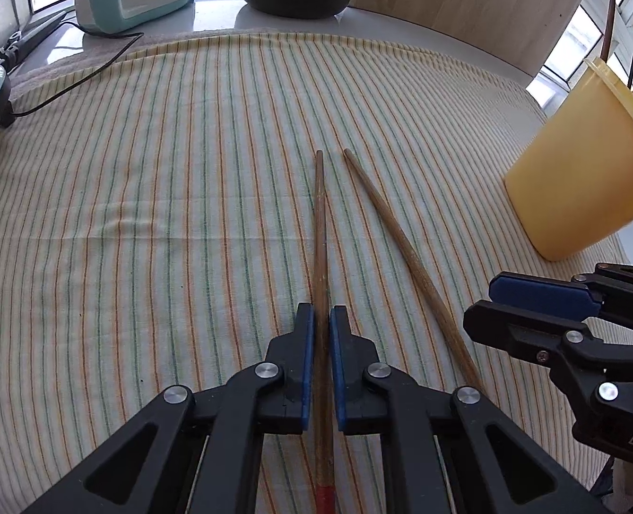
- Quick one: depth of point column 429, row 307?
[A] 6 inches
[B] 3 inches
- A
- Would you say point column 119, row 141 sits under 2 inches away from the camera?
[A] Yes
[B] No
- B
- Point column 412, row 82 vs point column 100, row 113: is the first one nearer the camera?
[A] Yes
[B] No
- B
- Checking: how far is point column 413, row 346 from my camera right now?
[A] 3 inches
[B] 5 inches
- B
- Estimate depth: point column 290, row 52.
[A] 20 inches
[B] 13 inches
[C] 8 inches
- C
